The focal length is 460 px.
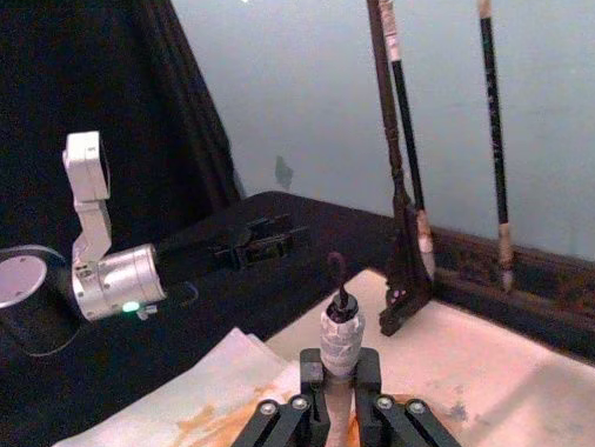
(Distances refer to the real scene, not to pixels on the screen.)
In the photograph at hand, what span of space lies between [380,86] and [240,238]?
19.1 centimetres

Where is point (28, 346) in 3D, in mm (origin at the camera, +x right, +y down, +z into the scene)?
(-242, 111, 426)

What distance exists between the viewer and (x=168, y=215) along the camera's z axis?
1.058 metres

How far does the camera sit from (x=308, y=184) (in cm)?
88.2

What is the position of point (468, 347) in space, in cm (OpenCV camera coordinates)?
(16.2, 11.8, 43.3)

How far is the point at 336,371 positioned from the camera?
0.488 feet

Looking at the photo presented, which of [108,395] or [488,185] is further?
[488,185]

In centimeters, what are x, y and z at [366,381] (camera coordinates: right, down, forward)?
(2.2, 5.0, 14.5)

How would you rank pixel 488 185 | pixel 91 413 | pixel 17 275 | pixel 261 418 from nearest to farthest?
pixel 261 418 → pixel 17 275 → pixel 91 413 → pixel 488 185

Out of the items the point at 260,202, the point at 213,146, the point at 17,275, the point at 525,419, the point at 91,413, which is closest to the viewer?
the point at 525,419

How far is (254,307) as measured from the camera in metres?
0.596

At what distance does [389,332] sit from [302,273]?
191mm

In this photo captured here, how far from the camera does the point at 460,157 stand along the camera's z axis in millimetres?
575

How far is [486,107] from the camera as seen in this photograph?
516mm

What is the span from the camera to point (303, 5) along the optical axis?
0.668 m

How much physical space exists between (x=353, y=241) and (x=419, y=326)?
0.741ft

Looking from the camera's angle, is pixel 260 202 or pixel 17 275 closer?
pixel 17 275

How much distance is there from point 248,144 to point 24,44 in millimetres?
444

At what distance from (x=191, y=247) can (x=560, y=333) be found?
0.357 meters

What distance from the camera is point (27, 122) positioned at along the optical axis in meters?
0.869

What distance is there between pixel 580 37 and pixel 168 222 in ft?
2.857

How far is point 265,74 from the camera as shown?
826mm

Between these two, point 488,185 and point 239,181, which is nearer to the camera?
point 488,185
